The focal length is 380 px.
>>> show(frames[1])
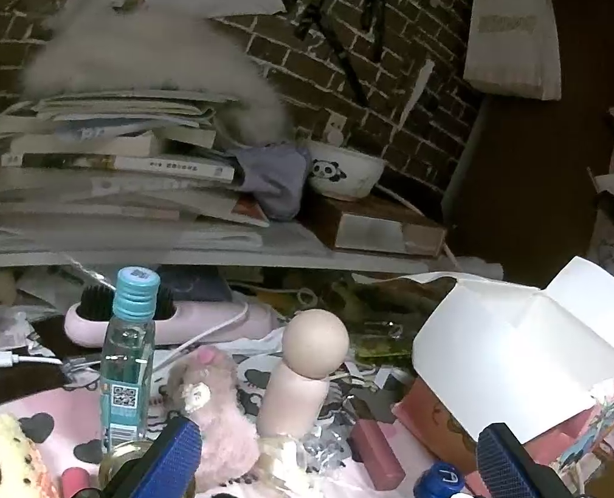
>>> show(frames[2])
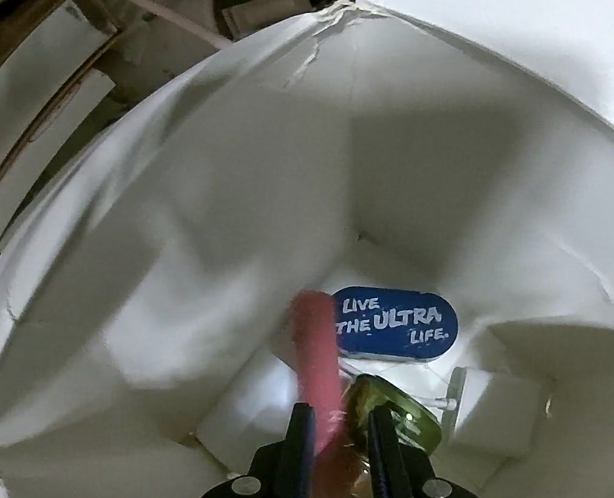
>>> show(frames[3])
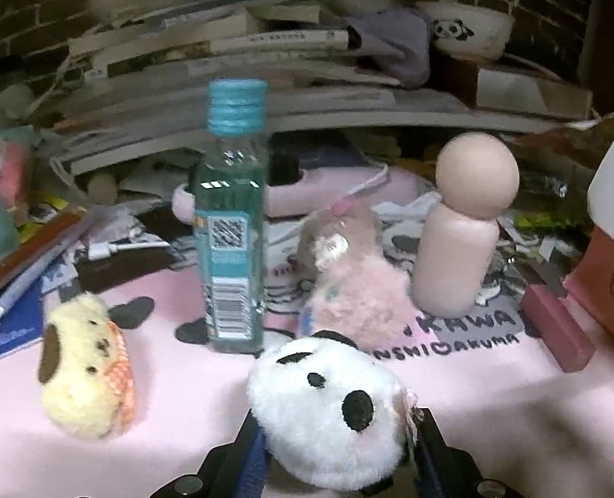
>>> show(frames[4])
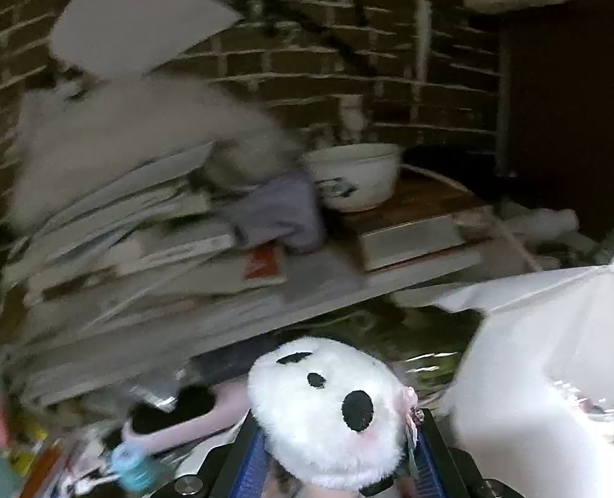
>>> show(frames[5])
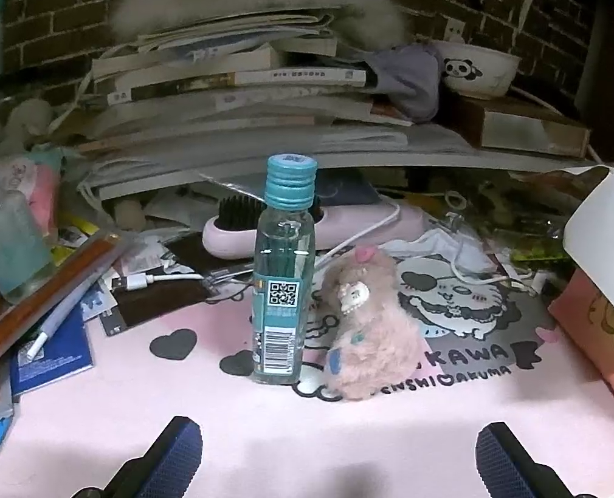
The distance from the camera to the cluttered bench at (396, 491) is five inches.
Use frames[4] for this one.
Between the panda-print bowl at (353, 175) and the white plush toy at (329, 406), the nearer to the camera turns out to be the white plush toy.
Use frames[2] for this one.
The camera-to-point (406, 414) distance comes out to five inches.
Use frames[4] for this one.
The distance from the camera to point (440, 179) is eighteen inches.
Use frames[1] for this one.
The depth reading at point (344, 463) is nine inches.
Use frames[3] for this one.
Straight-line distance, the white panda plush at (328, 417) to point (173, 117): eleven inches.
